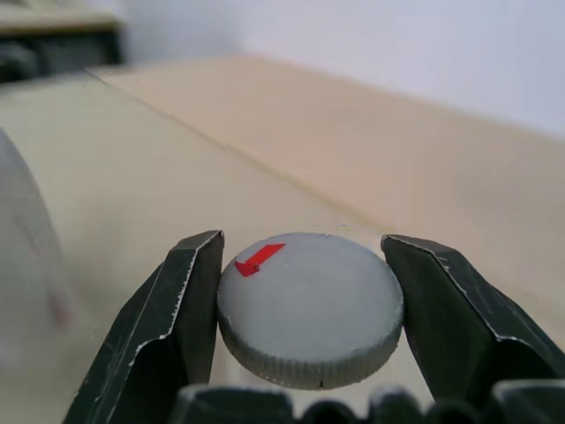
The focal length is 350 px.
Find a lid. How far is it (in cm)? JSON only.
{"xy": [309, 306], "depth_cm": 8.0}
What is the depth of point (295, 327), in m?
0.075
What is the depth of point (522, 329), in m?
0.058
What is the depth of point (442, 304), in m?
0.070
